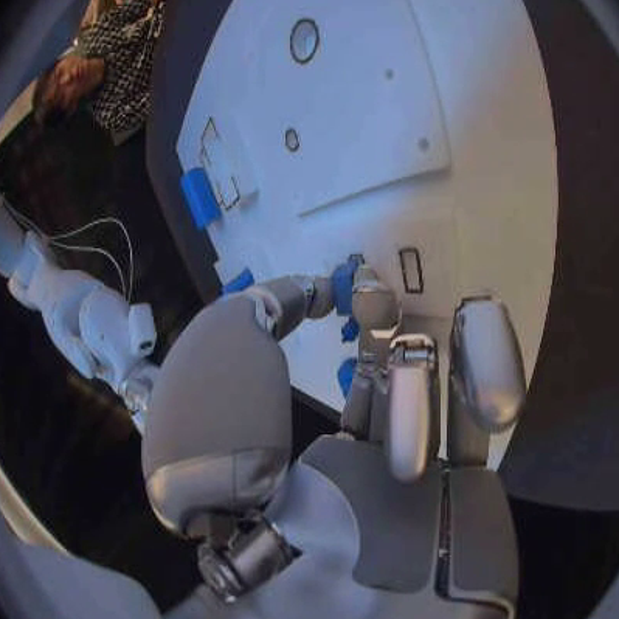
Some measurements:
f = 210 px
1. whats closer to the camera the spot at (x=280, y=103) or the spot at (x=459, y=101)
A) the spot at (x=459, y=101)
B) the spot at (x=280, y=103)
A
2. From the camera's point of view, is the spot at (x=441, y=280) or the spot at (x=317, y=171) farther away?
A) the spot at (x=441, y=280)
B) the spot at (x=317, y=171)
B
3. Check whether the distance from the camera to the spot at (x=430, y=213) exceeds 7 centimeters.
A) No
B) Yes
B
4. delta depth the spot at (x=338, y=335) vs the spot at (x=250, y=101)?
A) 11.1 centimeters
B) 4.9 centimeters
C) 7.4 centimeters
C
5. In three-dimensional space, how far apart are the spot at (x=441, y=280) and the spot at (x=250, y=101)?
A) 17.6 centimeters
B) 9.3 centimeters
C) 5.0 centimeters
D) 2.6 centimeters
A
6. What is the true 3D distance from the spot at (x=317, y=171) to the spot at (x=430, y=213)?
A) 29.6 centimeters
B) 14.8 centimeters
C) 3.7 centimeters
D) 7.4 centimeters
D
